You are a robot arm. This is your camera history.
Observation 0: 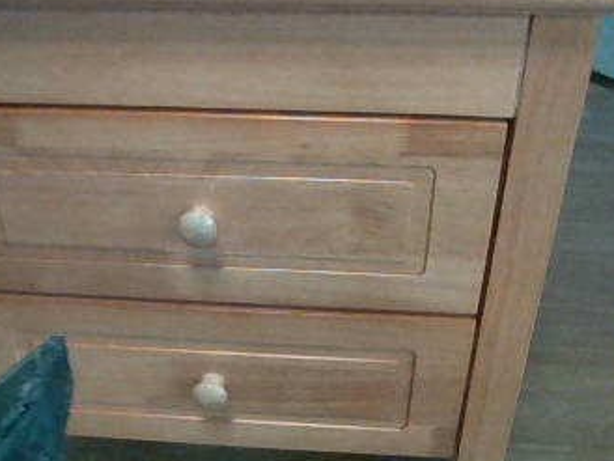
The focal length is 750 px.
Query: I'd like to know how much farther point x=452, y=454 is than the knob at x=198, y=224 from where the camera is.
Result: 0.148 m
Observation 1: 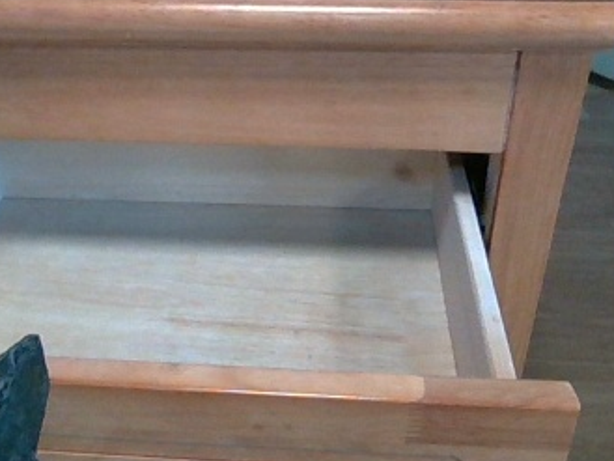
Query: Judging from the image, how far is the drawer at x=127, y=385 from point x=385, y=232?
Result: 0.290 m
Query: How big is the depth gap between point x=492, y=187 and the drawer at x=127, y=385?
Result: 0.158 m
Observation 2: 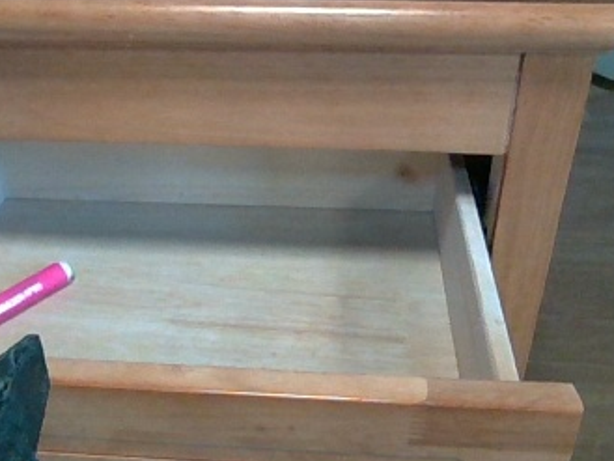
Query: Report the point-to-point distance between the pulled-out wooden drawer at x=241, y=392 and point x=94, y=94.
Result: 0.214 m
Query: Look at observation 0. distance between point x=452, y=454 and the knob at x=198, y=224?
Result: 0.298 m
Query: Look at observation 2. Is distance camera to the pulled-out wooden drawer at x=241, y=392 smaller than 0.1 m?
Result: nope
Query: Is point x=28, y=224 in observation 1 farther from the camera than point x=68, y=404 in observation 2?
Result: yep
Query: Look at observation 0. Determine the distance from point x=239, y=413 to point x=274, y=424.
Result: 0.029 m
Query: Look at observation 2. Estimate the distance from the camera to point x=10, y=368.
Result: 0.088 m
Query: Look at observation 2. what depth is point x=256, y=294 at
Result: 0.485 m
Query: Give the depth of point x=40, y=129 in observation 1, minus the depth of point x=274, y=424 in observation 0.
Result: -0.161 m
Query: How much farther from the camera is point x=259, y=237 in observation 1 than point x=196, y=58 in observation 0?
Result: 0.112 m
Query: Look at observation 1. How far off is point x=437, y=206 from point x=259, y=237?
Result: 0.126 m
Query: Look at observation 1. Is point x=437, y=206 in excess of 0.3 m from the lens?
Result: yep
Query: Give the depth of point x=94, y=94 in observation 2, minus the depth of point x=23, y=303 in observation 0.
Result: -0.120 m
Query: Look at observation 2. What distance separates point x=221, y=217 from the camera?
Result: 0.553 m
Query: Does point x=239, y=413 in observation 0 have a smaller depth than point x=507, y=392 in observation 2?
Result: nope
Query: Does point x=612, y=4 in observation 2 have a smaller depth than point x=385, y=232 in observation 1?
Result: yep
